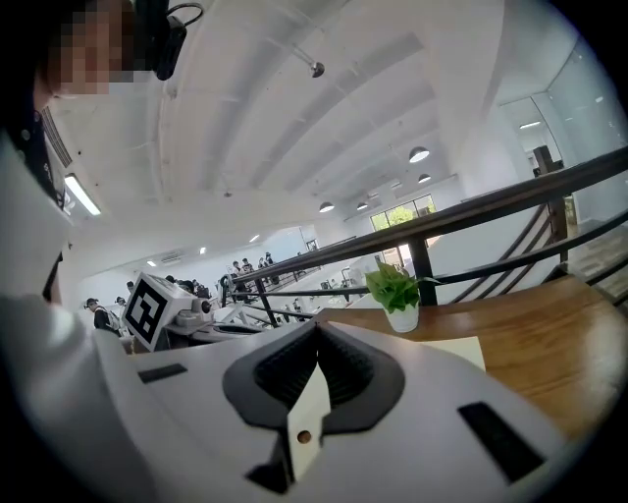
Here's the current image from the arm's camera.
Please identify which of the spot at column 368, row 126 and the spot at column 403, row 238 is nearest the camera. the spot at column 403, row 238
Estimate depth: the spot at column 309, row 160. 3.8 m
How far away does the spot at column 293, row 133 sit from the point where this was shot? 2.8 m
